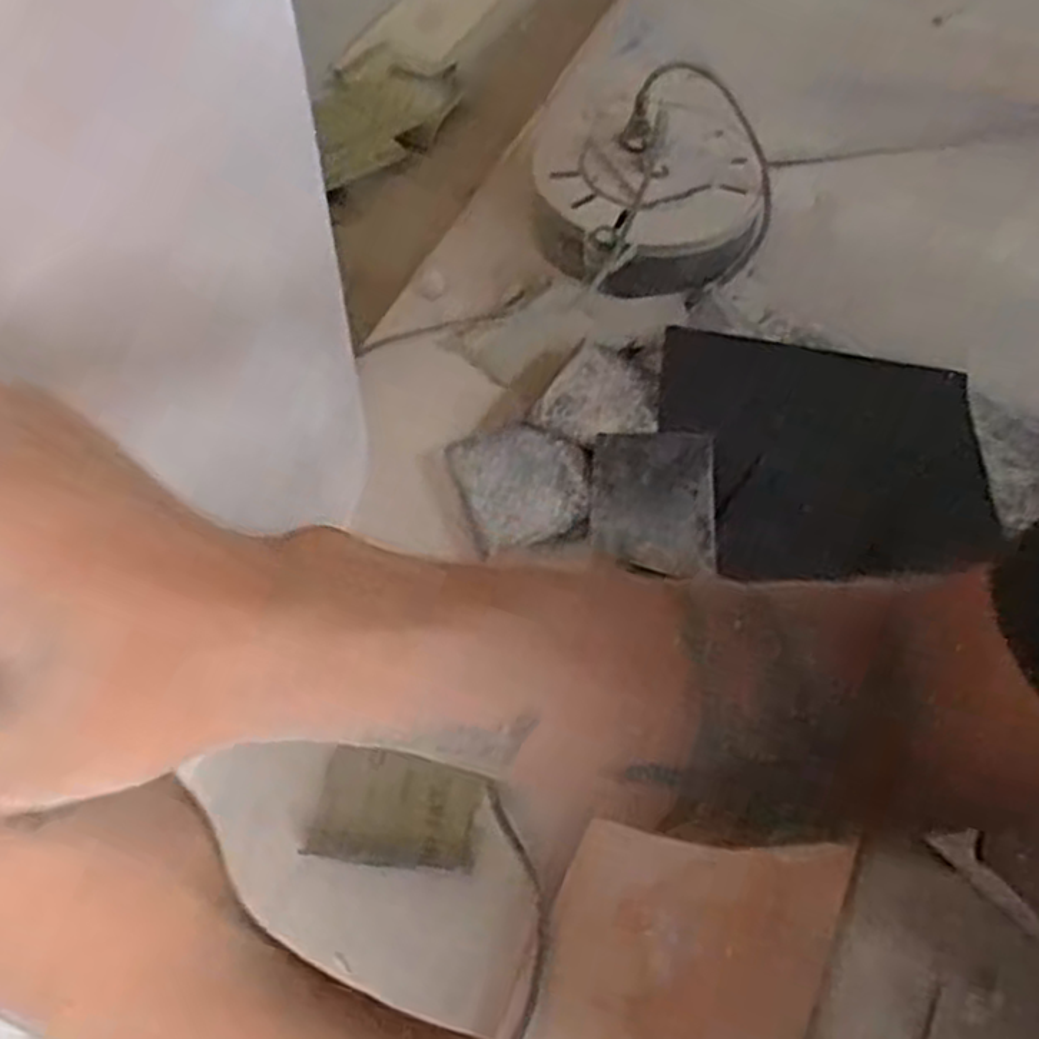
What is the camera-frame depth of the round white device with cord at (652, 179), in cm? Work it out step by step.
Opposite edges: (532, 179), (770, 179)
Real size across the view ≈ 23.9 cm
Size in the image = 770 - 532 = 238 px
Focal length ≈ 990 px
Depth = focal length * real size / size in the image = 990 * 23.9 / 238 = 99.4 cm
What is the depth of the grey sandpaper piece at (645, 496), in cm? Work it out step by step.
Opposite edges: (670, 431), (671, 578)
Real size across the view ≈ 12.0 cm
Size in the image = sqrt((671 - 670)^2 + (578 - 431)^2) = 147 px
Depth = focal length * real size / size in the image = 990 * 12.0 / 147 = 80.8 cm
